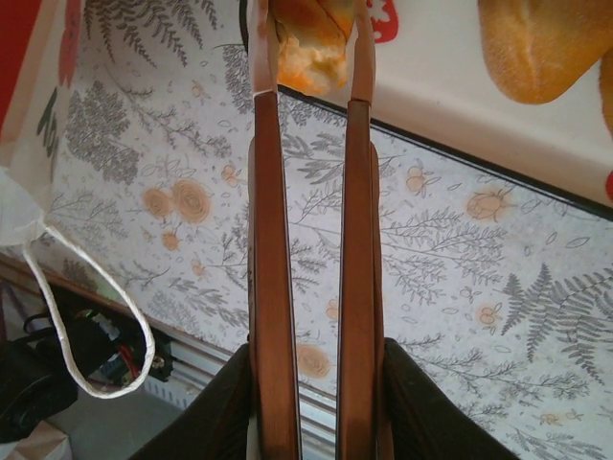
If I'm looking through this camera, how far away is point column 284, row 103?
The camera is 25.3 centimeters from point column 284, row 103.
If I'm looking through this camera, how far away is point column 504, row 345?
The camera is 26.1 centimeters from point column 504, row 345.
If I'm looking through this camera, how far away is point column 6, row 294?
The camera is 53.5 centimeters from point column 6, row 294.
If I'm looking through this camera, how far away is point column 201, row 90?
The camera is 27.6 centimeters from point column 201, row 90.
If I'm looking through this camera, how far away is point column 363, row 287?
The camera is 8.2 centimeters from point column 363, row 287.
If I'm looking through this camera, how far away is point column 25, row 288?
The camera is 50.5 centimeters from point column 25, row 288.
